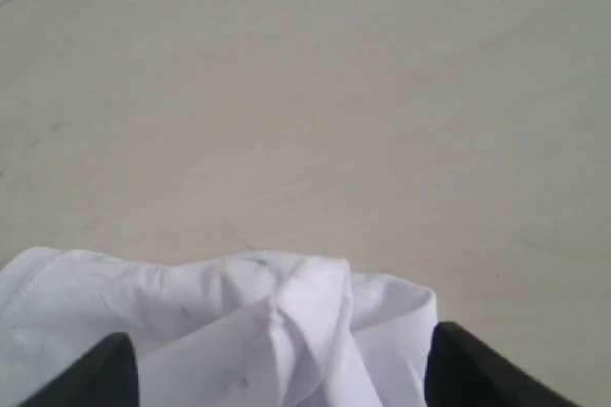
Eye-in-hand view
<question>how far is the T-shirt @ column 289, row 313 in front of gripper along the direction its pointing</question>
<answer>The T-shirt @ column 289, row 313 is 4 centimetres ahead.</answer>
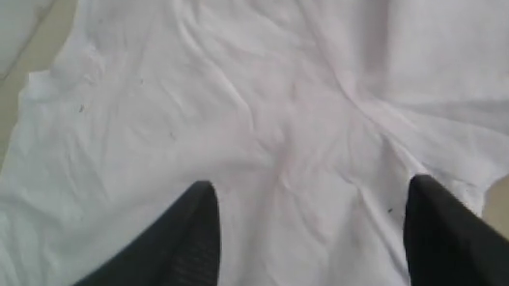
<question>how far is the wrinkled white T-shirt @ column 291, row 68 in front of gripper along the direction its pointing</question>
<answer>The wrinkled white T-shirt @ column 291, row 68 is 13 centimetres ahead.</answer>
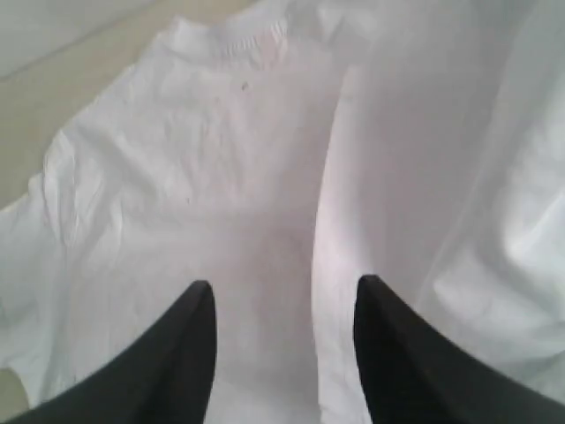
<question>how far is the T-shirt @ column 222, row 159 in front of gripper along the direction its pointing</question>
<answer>The T-shirt @ column 222, row 159 is 17 centimetres ahead.</answer>
